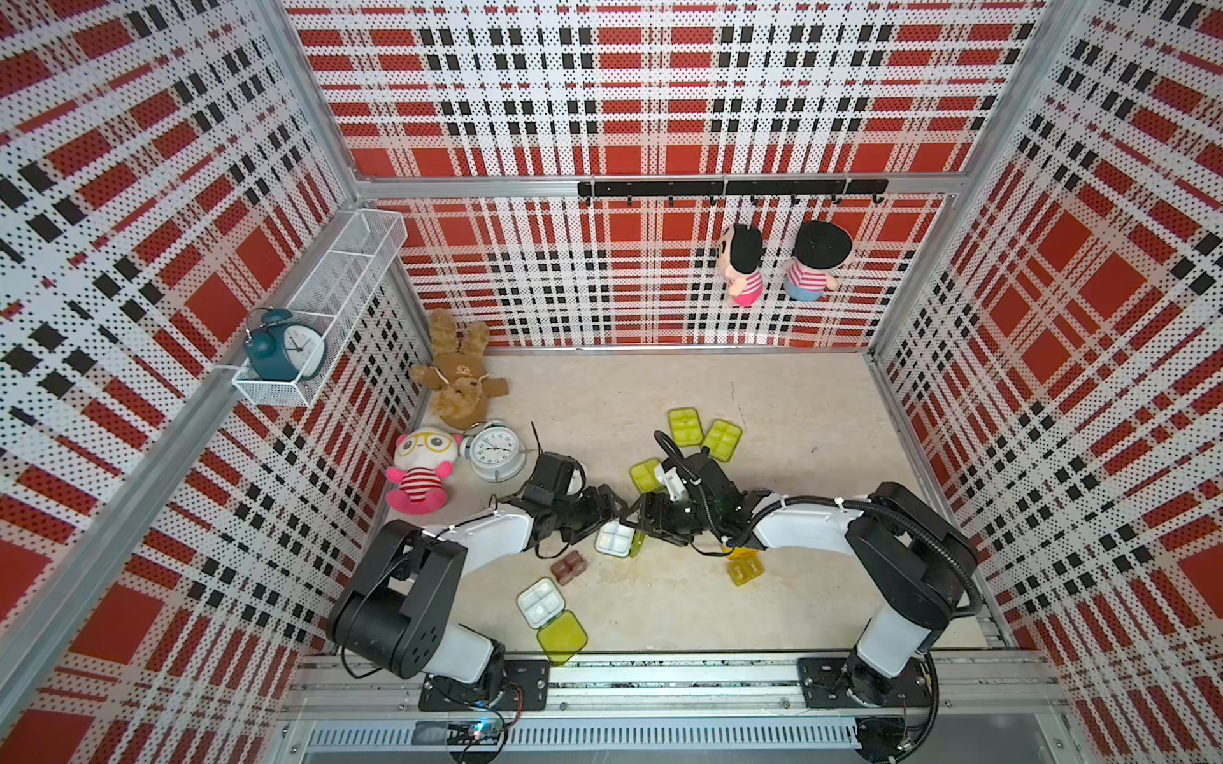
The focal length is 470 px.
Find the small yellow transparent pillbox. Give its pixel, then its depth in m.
(741, 572), 0.847 m
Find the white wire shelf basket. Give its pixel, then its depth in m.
(327, 303), 0.788 m
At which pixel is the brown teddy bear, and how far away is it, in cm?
(458, 378), 105.1 cm
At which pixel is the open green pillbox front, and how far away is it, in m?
(561, 639), 0.804 m
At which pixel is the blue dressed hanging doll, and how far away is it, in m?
(820, 247), 0.939 m
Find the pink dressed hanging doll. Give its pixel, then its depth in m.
(740, 255), 0.963 m
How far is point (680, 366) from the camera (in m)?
1.222
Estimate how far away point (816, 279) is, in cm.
99.5
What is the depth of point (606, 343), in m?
1.289
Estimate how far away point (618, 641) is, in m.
0.805
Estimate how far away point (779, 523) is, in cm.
61.2
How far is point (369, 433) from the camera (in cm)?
98.9
